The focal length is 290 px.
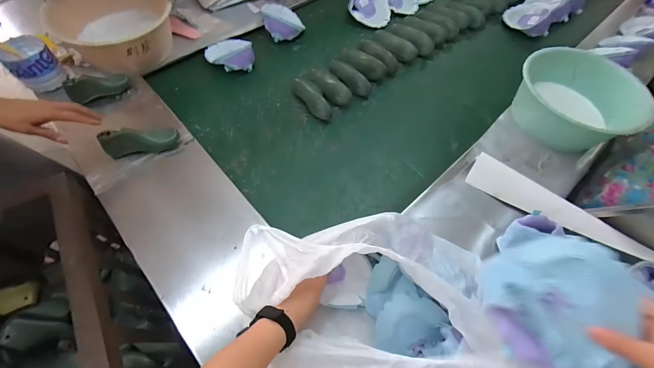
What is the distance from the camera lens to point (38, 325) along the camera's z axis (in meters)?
0.779

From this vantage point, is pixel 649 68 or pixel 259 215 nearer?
pixel 259 215

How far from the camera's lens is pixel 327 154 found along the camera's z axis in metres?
0.769

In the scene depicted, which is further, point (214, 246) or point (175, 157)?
point (175, 157)

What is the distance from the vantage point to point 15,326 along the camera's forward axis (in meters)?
0.765

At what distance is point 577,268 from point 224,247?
0.576 meters

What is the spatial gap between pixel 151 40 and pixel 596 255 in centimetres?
101.3

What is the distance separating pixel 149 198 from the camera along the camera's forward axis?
2.054 feet

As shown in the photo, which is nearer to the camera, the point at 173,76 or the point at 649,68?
the point at 173,76

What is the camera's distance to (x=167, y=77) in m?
0.861

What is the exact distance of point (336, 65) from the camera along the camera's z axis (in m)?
0.861

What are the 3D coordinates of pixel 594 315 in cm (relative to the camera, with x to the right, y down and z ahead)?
(29.5, 14.5, 32.5)

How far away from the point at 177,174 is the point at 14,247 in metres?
0.487

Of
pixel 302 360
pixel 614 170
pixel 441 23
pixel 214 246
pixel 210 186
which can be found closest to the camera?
pixel 302 360

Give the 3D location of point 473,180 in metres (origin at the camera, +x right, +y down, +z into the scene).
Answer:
(0.364, -0.008, 0.730)

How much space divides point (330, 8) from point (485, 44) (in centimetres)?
58.3

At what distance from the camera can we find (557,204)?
66.8 cm

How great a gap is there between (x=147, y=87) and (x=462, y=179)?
88.9cm

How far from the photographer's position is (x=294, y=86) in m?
0.865

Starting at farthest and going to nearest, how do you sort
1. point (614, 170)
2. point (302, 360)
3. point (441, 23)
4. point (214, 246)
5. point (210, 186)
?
point (441, 23) > point (614, 170) > point (210, 186) > point (214, 246) > point (302, 360)

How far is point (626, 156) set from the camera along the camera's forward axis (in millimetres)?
823

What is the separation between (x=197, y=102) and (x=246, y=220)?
403 mm

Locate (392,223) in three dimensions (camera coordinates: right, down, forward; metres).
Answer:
(0.119, 0.071, 0.530)
